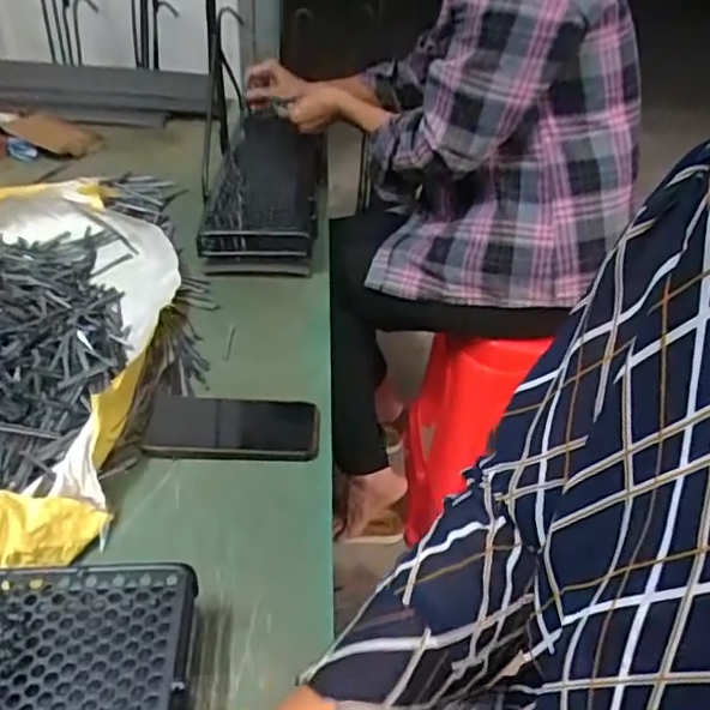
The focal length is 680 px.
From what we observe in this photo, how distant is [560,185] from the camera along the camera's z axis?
0.949 m

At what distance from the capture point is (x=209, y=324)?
827mm

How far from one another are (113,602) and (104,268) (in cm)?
56.3

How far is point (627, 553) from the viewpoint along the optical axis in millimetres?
296

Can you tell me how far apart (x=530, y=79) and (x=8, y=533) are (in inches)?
30.79

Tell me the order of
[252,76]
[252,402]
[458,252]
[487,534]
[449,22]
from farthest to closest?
1. [252,76]
2. [458,252]
3. [449,22]
4. [252,402]
5. [487,534]

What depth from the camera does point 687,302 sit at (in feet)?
0.865

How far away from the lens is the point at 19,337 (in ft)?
2.302

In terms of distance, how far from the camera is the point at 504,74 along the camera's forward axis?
865 millimetres

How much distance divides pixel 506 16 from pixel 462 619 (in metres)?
0.757

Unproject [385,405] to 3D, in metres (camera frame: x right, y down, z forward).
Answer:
(0.065, 0.109, 1.443)

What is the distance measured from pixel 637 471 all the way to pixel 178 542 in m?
0.396

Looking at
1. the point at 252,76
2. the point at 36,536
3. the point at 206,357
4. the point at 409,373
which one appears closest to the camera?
the point at 36,536

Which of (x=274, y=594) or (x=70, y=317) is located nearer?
(x=274, y=594)

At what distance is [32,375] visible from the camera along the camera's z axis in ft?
2.177

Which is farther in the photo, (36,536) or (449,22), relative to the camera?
(449,22)

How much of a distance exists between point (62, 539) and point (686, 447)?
45.6cm

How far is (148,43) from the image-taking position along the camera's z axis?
218.3cm

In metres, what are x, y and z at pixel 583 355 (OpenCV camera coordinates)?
(0.112, 0.000, 0.330)

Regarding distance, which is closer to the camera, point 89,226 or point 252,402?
point 252,402

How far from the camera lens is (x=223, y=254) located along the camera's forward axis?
922 millimetres

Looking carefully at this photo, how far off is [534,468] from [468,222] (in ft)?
2.288

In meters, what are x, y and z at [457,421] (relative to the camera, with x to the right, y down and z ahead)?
(0.181, 0.118, 1.197)
